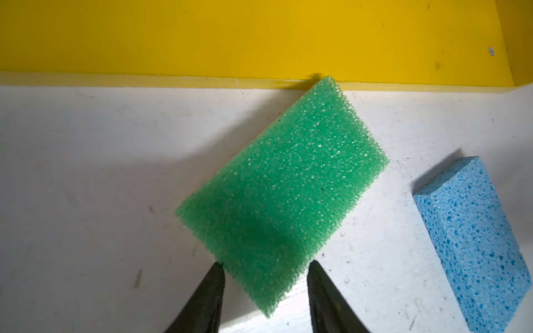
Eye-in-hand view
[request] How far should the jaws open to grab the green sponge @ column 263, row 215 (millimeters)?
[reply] approx. 64 mm
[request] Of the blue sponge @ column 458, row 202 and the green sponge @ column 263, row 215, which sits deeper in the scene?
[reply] the blue sponge
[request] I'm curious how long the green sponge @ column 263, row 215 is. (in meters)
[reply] approx. 0.110 m
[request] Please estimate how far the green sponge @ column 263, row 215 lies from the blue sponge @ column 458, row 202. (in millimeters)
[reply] approx. 165 mm
